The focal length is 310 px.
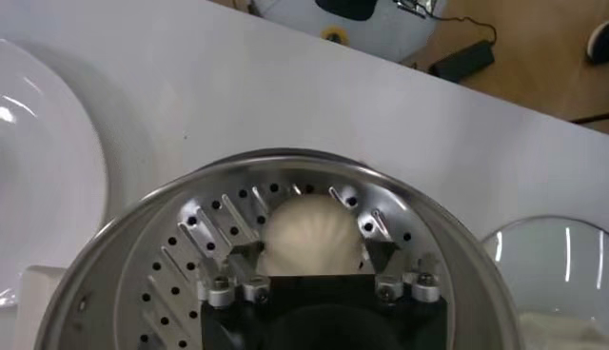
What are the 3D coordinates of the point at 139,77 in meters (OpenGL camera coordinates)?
(-0.198, 0.122, -0.368)

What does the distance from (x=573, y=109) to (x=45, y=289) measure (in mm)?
1562

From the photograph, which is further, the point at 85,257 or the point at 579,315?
the point at 579,315

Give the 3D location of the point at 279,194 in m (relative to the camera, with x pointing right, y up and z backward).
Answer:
(-0.021, -0.011, -0.247)

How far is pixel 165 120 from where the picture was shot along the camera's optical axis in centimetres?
37.7

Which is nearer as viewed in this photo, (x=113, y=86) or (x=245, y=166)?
(x=245, y=166)

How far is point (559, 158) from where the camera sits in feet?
1.338

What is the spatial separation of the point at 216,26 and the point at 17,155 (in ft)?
0.923

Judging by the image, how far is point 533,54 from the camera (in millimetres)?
1135

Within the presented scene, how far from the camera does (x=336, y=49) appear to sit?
1.233 ft

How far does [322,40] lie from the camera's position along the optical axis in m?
0.373

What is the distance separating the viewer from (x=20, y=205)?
1.235 feet

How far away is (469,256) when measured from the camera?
188mm

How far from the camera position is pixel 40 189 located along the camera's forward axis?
0.374m

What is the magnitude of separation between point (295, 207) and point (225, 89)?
0.208m

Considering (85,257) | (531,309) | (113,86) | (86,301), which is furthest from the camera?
(531,309)

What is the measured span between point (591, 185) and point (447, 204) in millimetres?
198

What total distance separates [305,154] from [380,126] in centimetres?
24.0

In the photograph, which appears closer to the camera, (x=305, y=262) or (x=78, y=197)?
(x=305, y=262)

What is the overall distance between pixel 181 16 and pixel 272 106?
14.6 cm

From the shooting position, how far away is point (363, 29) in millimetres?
830

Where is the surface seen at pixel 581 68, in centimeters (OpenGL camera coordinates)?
(102.3, 41.4, -115.3)

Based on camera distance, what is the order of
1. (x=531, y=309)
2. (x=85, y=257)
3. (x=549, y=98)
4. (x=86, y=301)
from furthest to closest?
(x=549, y=98), (x=531, y=309), (x=86, y=301), (x=85, y=257)
